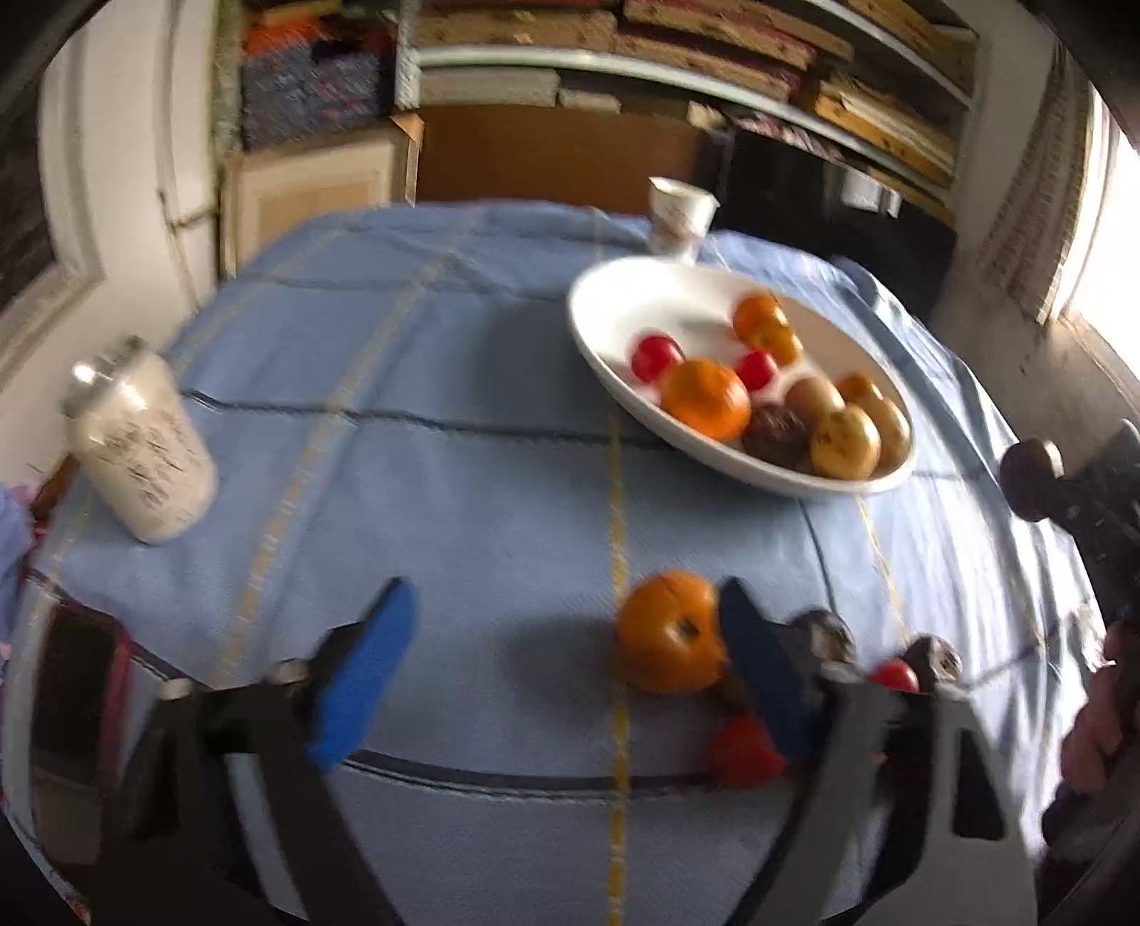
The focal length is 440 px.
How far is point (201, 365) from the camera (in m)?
0.232
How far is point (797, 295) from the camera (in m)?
0.440
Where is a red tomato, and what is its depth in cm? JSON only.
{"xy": [655, 352], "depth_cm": 24.0}
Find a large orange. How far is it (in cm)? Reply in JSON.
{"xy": [670, 647], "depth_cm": 12.9}
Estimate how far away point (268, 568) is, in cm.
15.7
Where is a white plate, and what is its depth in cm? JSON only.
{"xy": [623, 300], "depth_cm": 30.5}
